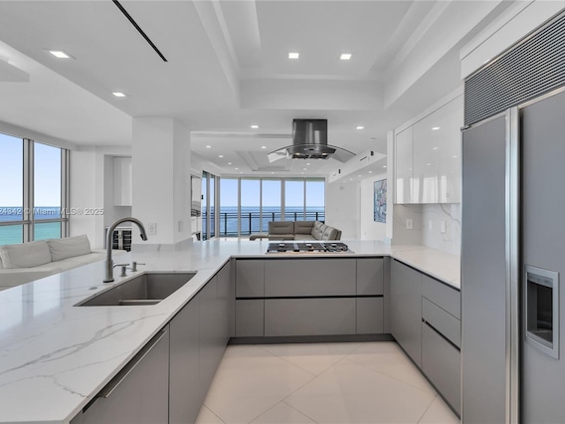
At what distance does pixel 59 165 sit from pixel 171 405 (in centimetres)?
715

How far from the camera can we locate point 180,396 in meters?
1.40

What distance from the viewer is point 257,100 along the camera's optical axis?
272cm

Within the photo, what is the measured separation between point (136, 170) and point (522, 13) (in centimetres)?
313

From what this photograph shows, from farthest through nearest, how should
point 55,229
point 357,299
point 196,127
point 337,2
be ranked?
point 55,229, point 196,127, point 357,299, point 337,2

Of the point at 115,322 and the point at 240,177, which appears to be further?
the point at 240,177

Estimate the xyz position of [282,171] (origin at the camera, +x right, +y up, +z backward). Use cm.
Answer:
(0, 138, -1000)

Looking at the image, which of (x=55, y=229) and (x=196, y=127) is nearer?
(x=196, y=127)

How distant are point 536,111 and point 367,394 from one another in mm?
1956

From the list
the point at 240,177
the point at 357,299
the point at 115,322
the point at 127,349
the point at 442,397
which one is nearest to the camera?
the point at 127,349

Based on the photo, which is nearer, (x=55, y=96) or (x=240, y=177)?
(x=55, y=96)

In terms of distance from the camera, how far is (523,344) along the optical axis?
1.12 metres

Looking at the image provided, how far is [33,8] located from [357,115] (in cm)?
245

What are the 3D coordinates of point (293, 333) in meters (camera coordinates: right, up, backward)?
(0.11, -1.15, -2.76)

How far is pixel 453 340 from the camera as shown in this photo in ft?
5.64

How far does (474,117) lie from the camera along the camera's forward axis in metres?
1.46

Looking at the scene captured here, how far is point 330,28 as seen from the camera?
1873mm

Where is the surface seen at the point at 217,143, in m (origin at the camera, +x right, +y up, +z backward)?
(-1.11, 1.18, -5.10)

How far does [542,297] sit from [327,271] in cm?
178

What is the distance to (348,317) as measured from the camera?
2.76m

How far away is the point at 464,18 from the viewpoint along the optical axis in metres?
1.56

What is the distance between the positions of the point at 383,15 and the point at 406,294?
2.01 meters

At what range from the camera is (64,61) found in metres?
1.94
